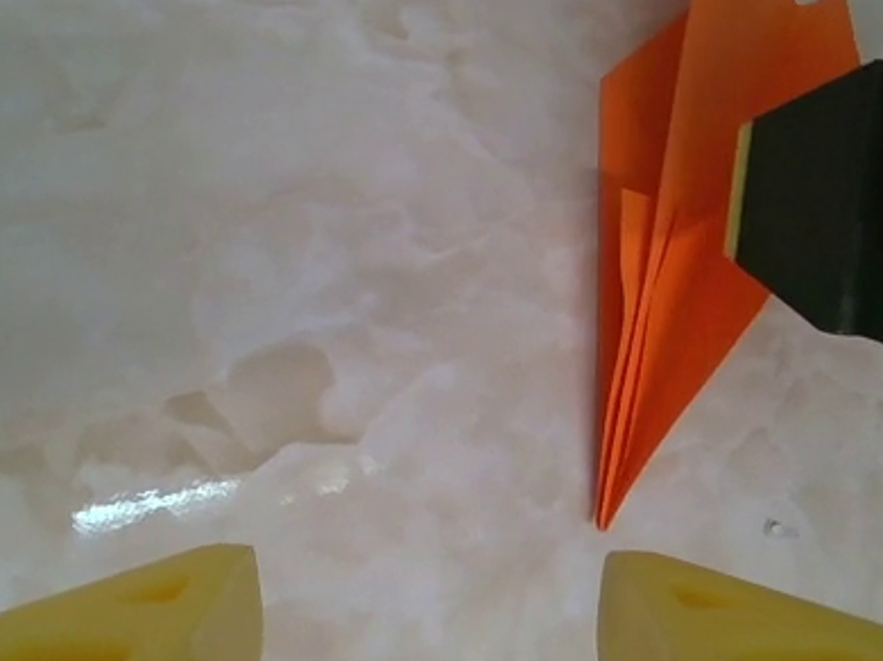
What direction, left or right, puts the gripper in line with the thin bright orange paper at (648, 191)?
right
Ignoring left-right and up-down, how far ahead of the fingers along the tool axis is the thin bright orange paper? (in m) Digits only.
0.185
